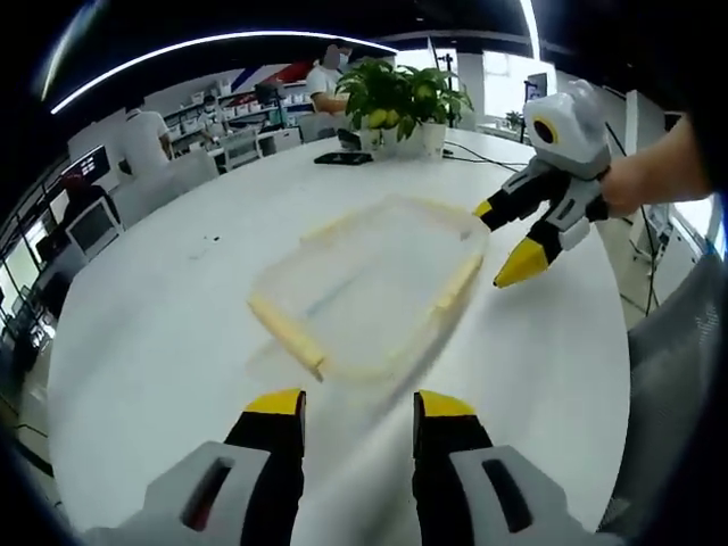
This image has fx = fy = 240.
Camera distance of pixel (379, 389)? roughly 15.5 cm
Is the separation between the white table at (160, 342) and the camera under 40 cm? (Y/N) Y
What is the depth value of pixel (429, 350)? roughly 17.5 cm
